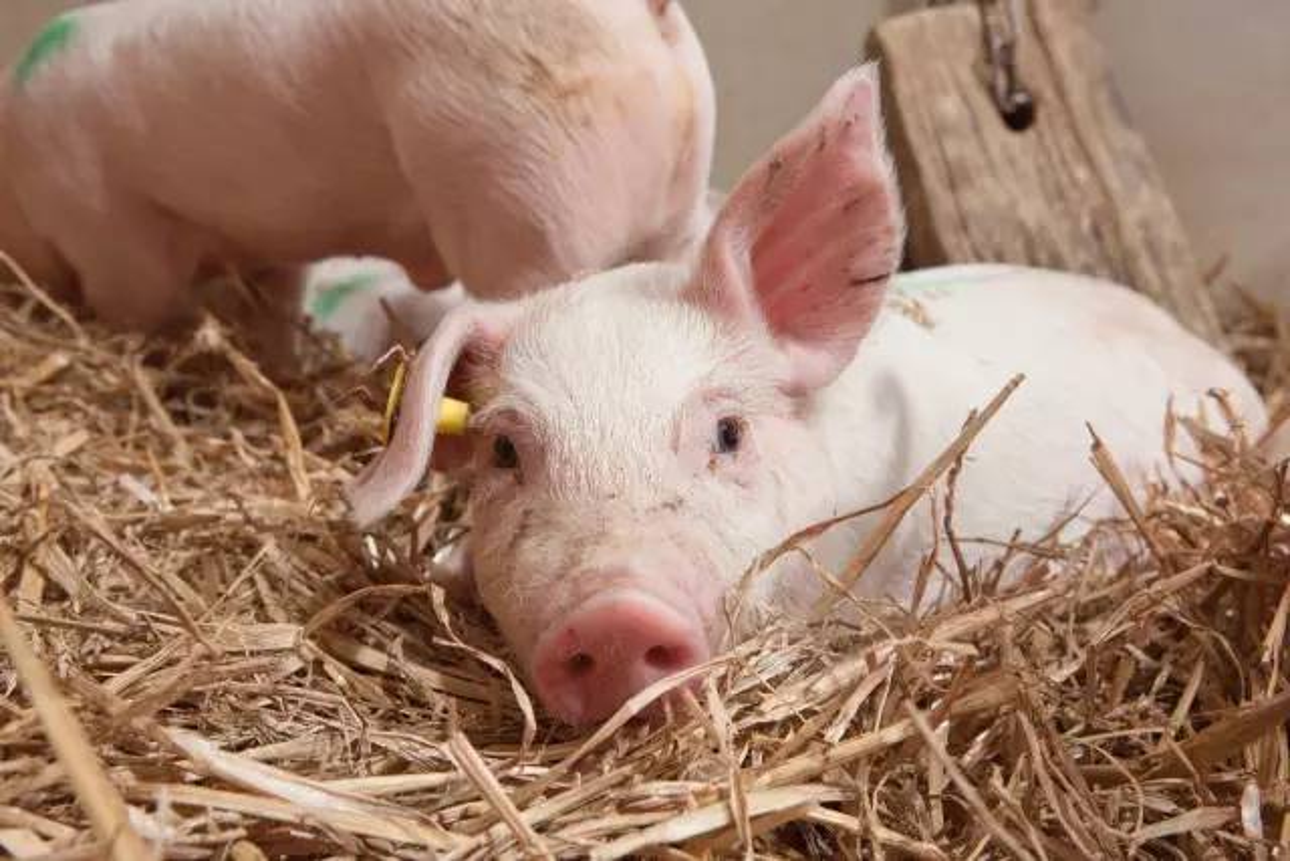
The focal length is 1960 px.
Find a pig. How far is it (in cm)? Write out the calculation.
Location: (768, 414)
Edge pixels: (357, 519), (1164, 317)
Size in the image = √((1164 - 357)² + (519 - 317)²) = 832 px
Actual size ≈ 30.0 cm
Depth = focal length · actual size / size in the image = 1960 · 30.0 / 832 = 70.7 cm
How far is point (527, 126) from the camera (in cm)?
88.3
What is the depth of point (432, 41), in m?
0.892
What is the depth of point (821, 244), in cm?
71.8
